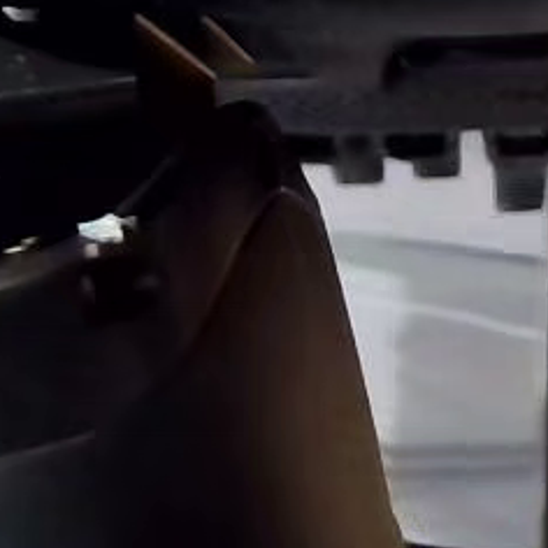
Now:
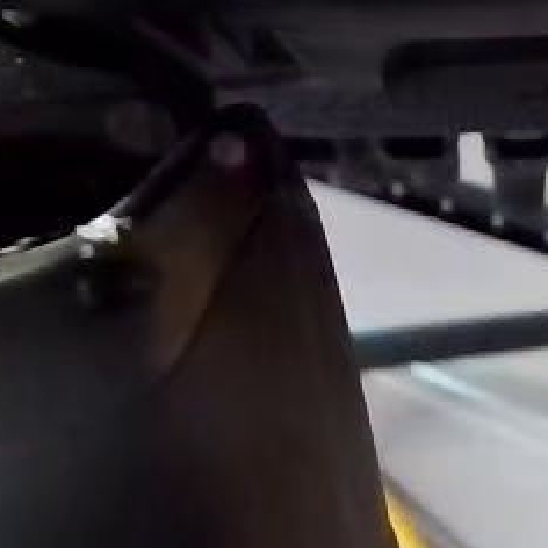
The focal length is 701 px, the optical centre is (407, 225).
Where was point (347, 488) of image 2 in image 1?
on the gripper
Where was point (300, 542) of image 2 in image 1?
on the gripper
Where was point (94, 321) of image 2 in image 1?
on the gripper
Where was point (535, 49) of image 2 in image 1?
on the gripper
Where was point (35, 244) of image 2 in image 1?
on the gripper
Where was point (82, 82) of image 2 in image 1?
on the gripper
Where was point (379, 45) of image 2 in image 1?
on the gripper
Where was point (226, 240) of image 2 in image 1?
on the gripper
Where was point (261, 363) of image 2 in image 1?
on the gripper
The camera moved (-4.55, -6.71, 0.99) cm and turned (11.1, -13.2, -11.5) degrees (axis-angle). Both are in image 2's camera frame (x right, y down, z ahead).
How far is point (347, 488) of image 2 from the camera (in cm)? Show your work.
In image 1: it moves with the camera, so can't triangulate
Depth ≈ 7.1 cm
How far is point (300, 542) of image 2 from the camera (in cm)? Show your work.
In image 1: it moves with the camera, so can't triangulate
Depth ≈ 6.3 cm
